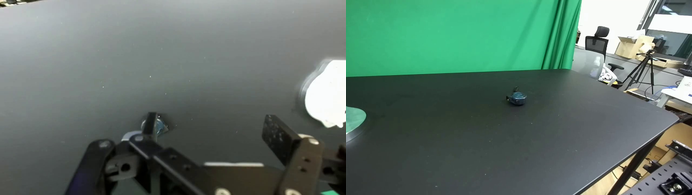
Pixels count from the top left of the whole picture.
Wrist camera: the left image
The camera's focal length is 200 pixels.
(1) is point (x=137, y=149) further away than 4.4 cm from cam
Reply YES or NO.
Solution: YES
